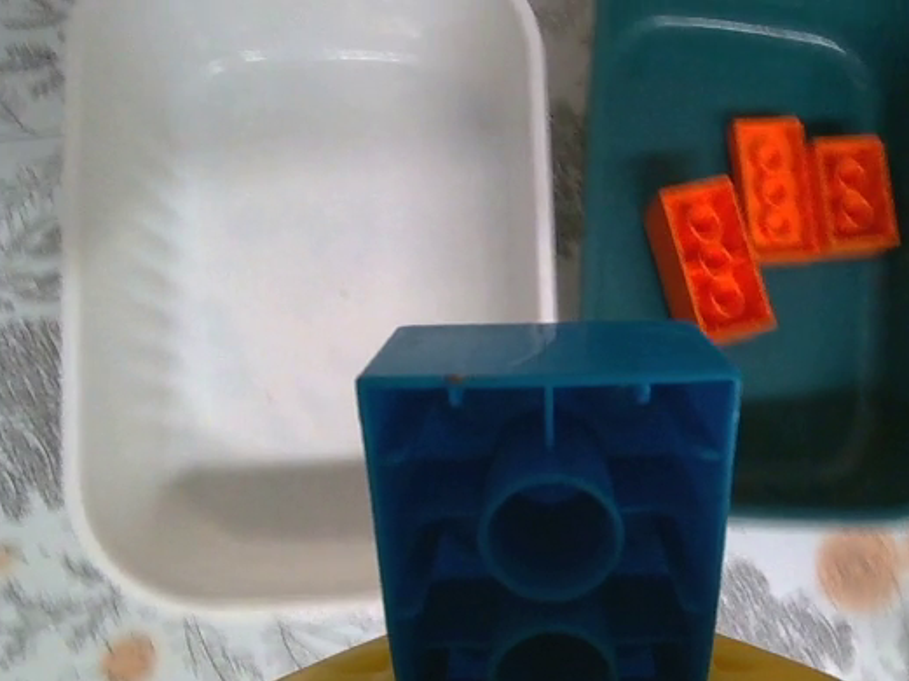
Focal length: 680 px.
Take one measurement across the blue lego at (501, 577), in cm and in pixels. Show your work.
Actual size ≈ 3.3 cm
Edge pixels: (382, 577), (717, 577)
Size in pixels = 717 − 382 = 335 px
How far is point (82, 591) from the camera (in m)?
0.277
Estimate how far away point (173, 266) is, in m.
0.281
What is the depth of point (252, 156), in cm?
29.5
